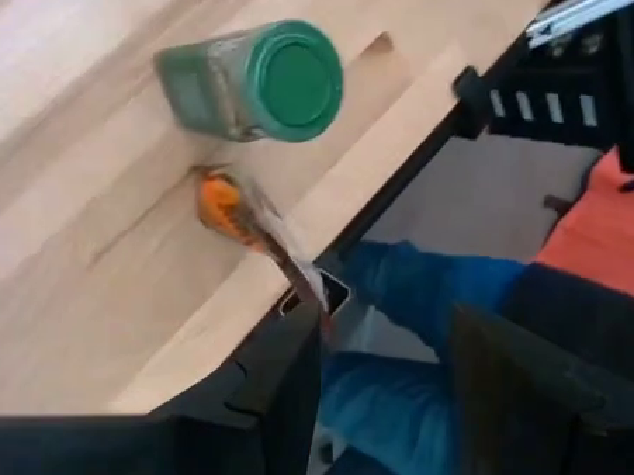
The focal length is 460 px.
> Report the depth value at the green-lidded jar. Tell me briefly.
The camera is 16.6cm from the green-lidded jar.
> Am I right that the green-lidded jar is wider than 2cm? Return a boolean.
true
